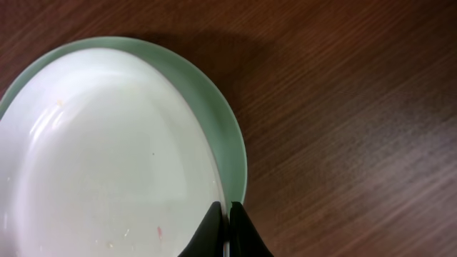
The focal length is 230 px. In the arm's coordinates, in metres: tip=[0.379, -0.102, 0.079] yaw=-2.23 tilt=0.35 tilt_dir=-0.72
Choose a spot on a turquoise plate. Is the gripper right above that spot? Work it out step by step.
Turquoise plate: at (227, 143)
Spot straight below the gripper: (224, 165)
Gap right in the image ~ 0.002 m
Gap up in the image ~ 0.017 m
Image right, in the arm's axes = (cos(yaw), sin(yaw)) = (cos(-2.23), sin(-2.23)) = (-0.612, -0.790)
Image up, in the arm's axes = (-sin(yaw), cos(yaw)) = (0.790, -0.612)
Move = gap right * image right + gap up * image up = 0.002 * (-0.612, -0.790) + 0.017 * (0.790, -0.612) = (0.012, -0.012) m
New position = tip + move = (0.379, -0.102) + (0.012, -0.012) = (0.391, -0.114) m
Length of the move = sqrt(0.012**2 + (-0.012)**2) = 0.017 m
Lined up (within 0.02 m)? 0.017 < 0.02, so yes
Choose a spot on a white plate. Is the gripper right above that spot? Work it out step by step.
White plate: at (108, 157)
Spot straight below the gripper: (224, 165)
Gap right in the image ~ -0.067 m
Gap up in the image ~ 0.015 m
Image right, in the arm's axes = (cos(yaw), sin(yaw)) = (cos(-2.23), sin(-2.23)) = (-0.612, -0.790)
Image up, in the arm's axes = (-sin(yaw), cos(yaw)) = (0.790, -0.612)
Move = gap right * image right + gap up * image up = -0.067 * (-0.612, -0.790) + 0.015 * (0.790, -0.612) = (0.053, 0.044) m
New position = tip + move = (0.379, -0.102) + (0.053, 0.044) = (0.432, -0.058) m
Length of the move = sqrt(0.053**2 + 0.044**2) = 0.069 m
Lined up (within 0.02 m)? 0.069 >= 0.02, so no
